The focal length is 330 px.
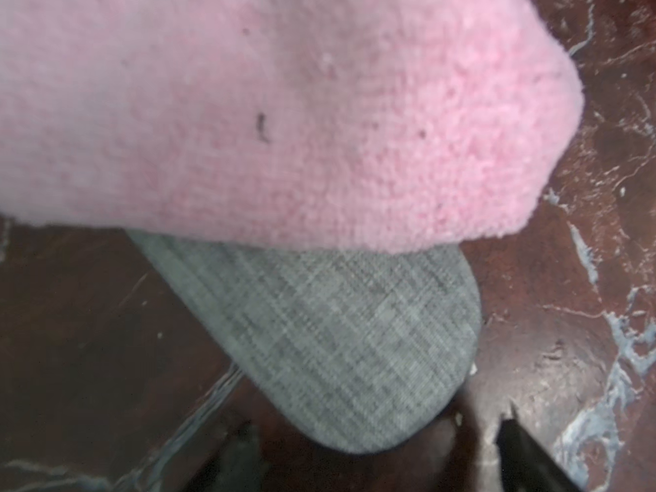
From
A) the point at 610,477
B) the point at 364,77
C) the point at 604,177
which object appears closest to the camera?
the point at 364,77

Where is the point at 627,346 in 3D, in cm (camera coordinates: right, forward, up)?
(10.6, 10.3, -3.3)

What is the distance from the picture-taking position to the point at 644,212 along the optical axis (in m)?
0.112

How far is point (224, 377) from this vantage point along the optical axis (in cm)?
10.8

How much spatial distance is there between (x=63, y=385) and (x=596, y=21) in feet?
0.770

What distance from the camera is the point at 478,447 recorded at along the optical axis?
3.92 inches

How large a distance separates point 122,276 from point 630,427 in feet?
0.568

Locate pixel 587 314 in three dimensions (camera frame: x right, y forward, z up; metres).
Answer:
(0.092, 0.106, -0.023)

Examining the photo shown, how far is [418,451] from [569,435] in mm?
51

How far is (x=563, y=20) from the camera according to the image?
0.130m

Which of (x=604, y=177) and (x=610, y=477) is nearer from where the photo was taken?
(x=610, y=477)

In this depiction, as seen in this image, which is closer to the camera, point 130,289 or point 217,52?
point 217,52

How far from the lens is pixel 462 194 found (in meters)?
0.058

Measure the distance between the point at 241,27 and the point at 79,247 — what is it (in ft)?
0.303

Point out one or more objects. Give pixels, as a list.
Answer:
- grey fabric eyeglass case [341,341]

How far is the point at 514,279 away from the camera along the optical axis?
0.359 feet

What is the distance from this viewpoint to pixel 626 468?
96 millimetres

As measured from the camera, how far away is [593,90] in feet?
0.404
